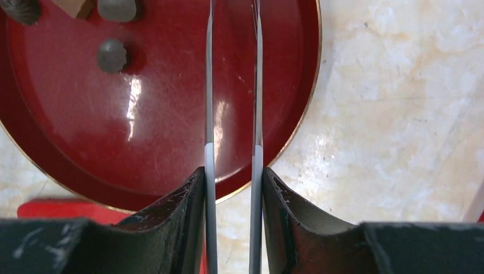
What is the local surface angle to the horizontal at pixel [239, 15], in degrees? 1°
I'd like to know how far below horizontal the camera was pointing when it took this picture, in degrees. 79°
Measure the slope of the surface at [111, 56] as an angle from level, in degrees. 1°
